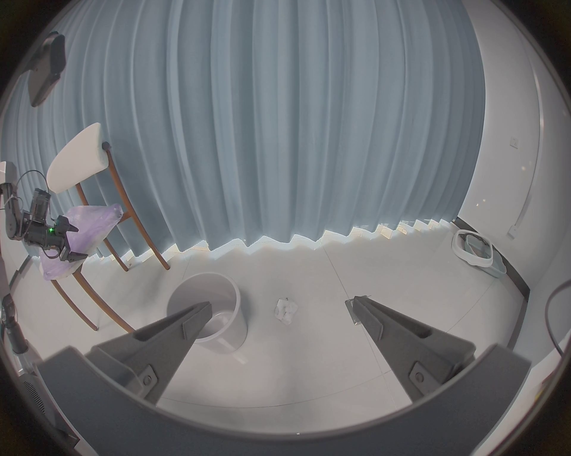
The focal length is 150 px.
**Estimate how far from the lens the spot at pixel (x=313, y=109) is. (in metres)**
Relative to the camera, the spot at pixel (x=313, y=109) sits at a depth of 0.544 m.

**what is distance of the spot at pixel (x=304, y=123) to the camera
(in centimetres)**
The spot at pixel (x=304, y=123) is at a depth of 59.2 cm.

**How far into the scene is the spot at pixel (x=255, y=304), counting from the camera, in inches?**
Along the camera's viewing axis, the spot at pixel (x=255, y=304) is 23.7 in out.

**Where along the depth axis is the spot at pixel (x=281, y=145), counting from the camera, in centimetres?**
The camera sees the spot at pixel (x=281, y=145) at a depth of 58.8 cm.

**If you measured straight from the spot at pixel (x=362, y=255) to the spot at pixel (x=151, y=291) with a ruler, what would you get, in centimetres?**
The spot at pixel (x=362, y=255) and the spot at pixel (x=151, y=291) sit about 115.9 cm from each other.

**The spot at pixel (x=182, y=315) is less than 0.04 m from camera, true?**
nope

